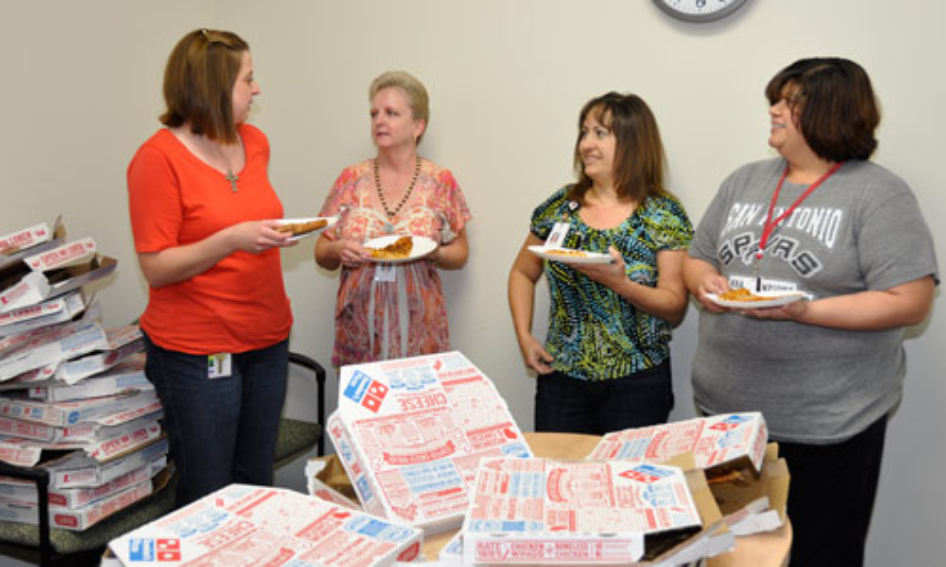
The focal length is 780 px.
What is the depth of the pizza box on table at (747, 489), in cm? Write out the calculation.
Edge pixels: (717, 506), (788, 470)
Physical size ~ 13.3 cm
Size in pixels = sqrt((788 - 717)**2 + (506 - 470)**2) = 80 px
Depth = focal length * physical size / size in pixels = 780 * 13.3 / 80 = 129.7 cm
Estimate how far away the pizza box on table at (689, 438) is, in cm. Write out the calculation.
Edge pixels: (592, 449), (767, 444)
Physical size ~ 30.4 cm
Size in pixels = sqrt((767 - 592)**2 + (449 - 444)**2) = 175 px
Depth = focal length * physical size / size in pixels = 780 * 30.4 / 175 = 135.5 cm
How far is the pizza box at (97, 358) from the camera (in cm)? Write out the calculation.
Edge pixels: (55, 380), (140, 331)
Physical size ~ 30.5 cm
Size in pixels = sqrt((140 - 55)**2 + (380 - 331)**2) = 98 px
Depth = focal length * physical size / size in pixels = 780 * 30.5 / 98 = 242.8 cm
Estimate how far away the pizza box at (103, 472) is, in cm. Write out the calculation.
Edge pixels: (47, 471), (166, 451)
Physical size ~ 35.8 cm
Size in pixels = sqrt((166 - 47)**2 + (471 - 451)**2) = 121 px
Depth = focal length * physical size / size in pixels = 780 * 35.8 / 121 = 230.8 cm
